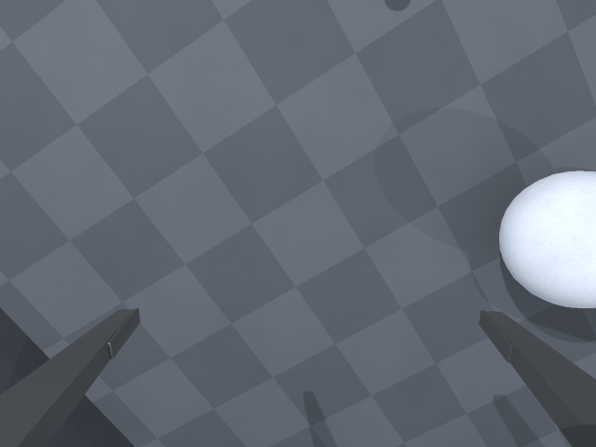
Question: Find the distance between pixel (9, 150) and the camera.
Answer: 21.9 centimeters

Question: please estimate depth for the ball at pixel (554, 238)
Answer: 17.9 centimeters

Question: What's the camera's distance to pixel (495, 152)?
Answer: 22.2 centimeters

